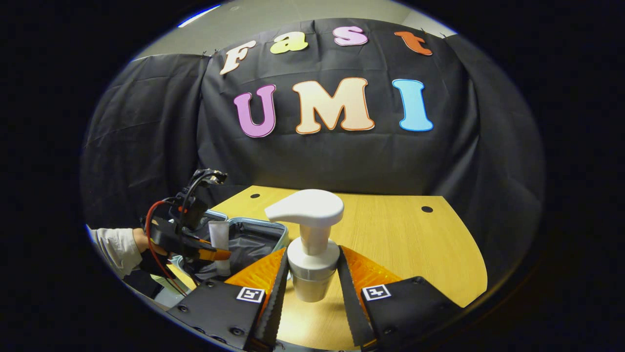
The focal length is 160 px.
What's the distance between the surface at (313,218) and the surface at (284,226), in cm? 38.7 centimeters
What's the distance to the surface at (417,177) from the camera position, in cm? 66.5 centimeters
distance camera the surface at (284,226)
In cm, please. 44.5 centimeters
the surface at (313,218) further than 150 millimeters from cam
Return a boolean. False
